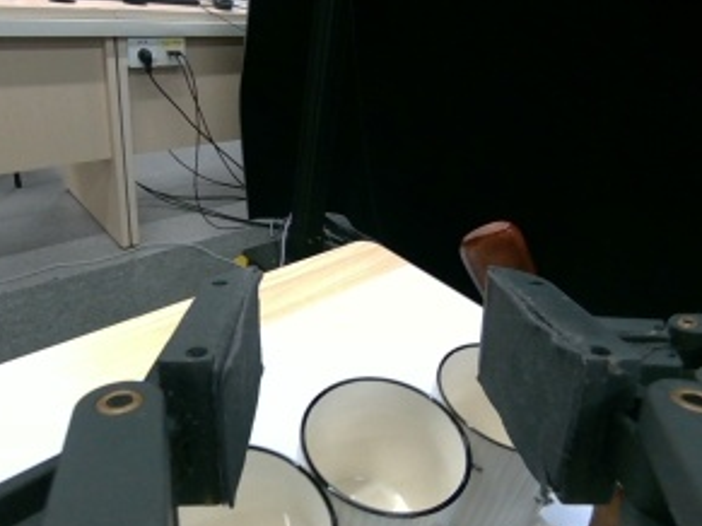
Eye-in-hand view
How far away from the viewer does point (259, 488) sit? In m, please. Around 0.255m
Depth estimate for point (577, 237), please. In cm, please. Around 117.7cm
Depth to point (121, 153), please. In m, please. Around 1.593m
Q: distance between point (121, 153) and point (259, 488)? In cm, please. Around 156.1cm
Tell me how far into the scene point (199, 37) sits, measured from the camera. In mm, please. Around 1567mm
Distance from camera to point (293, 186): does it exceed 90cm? Yes
